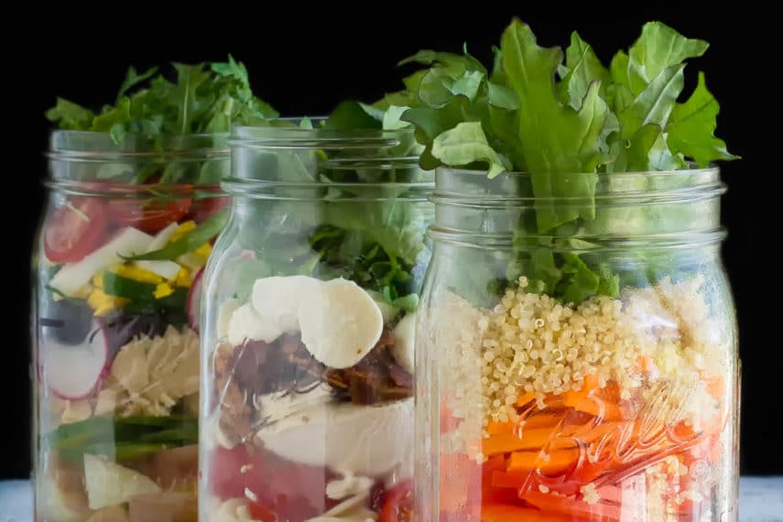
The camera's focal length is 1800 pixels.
Q: Find out if the clear glass jar at 577,353 is farther than 30cm from the camera
A: yes
Q: What distance is there between the salad greens on top at 561,132 and the clear glass jar at 577,353?
A: 6.6cm
Q: i need the depth for the salad greens on top at 561,132
A: 53.6cm
Q: depth from camera for the point at 161,374
A: 69.2cm
Q: How far from the point at 493,309 is the point at 161,374?
A: 19.0cm
